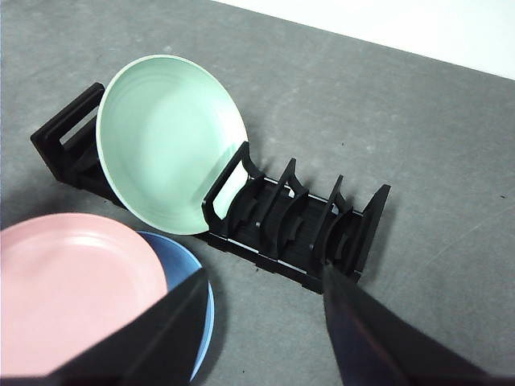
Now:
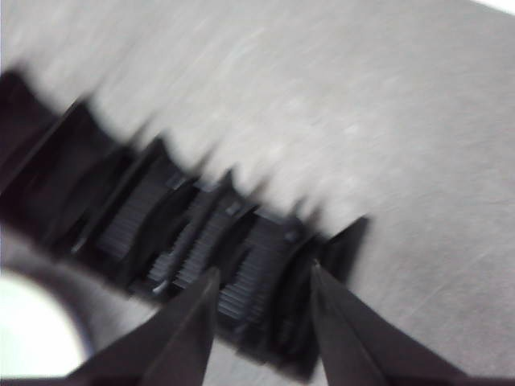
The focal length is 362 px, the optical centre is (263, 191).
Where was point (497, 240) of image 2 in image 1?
[486, 216]
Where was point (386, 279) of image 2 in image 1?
[406, 241]
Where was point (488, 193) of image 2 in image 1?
[475, 186]
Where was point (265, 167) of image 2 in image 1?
[311, 171]
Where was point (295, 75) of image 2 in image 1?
[326, 115]
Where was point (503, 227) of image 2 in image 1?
[489, 207]
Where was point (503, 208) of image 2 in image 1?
[488, 196]
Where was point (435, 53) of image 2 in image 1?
[426, 98]
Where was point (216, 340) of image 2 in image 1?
[286, 280]
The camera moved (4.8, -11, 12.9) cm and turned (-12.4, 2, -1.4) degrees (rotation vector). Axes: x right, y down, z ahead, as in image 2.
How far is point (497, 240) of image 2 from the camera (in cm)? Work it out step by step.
Match in image 1: (486, 216)
Lens distortion: small
Corrected for the turn = (486, 216) rotated by (12.4, -2, 1.4) degrees = (471, 143)
Parallax in y = 143 − 240 = -97 px
Pixels from centre = 143 − 191 = -48 px
Depth = (focal length × move down − pixels from centre × move ahead) ÷ parallax = (362 × (-11) − (-48) × 12.9) ÷ (-97) = (-3982 − (-619.2)) ÷ (-97) = -3362.8 ÷ (-97) = 34.7 cm
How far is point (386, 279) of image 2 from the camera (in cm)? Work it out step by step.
Match in image 1: (406, 241)
Lens distortion: small
Corrected for the turn = (406, 241) rotated by (12.4, -2, 1.4) degrees = (390, 165)
Parallax in y = 165 − 279 = -114 px
Pixels from centre = 165 − 191 = -26 px
Depth = (focal length × move down − pixels from centre × move ahead) ÷ parallax = (362 × (-11) − (-26) × 12.9) ÷ (-114) = (-3982 − (-335.4)) ÷ (-114) = -3646.6 ÷ (-114) = 32.0 cm
